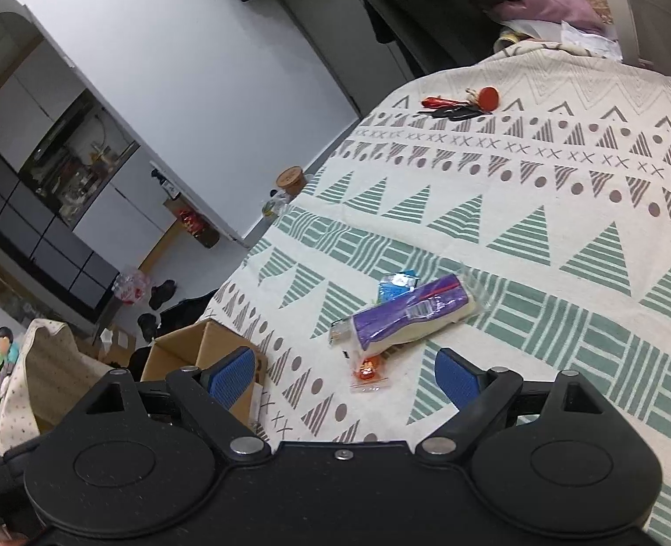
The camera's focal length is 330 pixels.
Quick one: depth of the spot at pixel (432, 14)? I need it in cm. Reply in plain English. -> Looks like 48.2cm.
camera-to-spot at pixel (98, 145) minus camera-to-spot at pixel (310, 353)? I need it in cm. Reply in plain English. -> Just about 178.0cm.
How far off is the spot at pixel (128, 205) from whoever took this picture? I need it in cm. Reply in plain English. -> Estimated at 210.3cm.
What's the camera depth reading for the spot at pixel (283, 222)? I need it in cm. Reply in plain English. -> It's roughly 56.7cm from the lens.
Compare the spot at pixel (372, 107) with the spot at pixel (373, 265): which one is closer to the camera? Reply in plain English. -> The spot at pixel (373, 265), by the look of it.
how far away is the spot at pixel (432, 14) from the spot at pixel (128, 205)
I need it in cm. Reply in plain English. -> It comes to 240.4cm.
